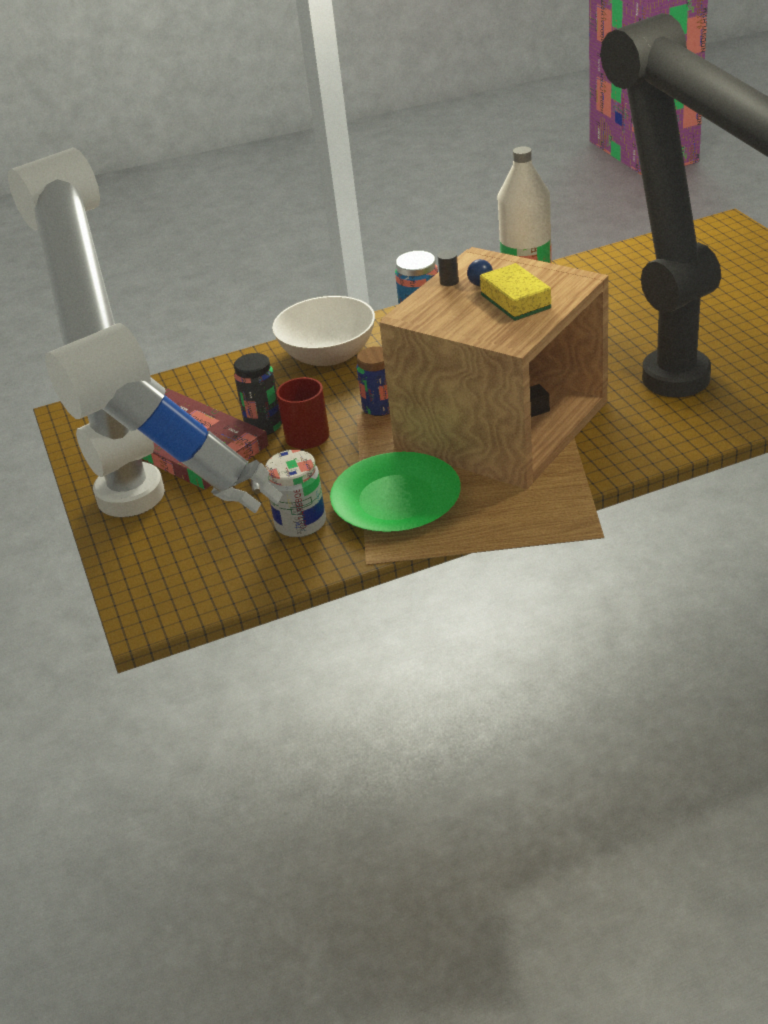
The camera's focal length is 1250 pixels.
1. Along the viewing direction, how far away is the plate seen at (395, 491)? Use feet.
6.1ft
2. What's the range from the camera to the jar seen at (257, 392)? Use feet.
6.5ft
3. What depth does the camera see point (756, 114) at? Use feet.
5.3ft
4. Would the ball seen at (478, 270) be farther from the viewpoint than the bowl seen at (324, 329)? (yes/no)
no
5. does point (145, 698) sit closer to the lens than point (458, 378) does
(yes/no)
no
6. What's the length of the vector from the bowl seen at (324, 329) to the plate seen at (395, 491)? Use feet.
1.7ft
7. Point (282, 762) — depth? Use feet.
7.8ft
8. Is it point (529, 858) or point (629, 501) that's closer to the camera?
point (529, 858)
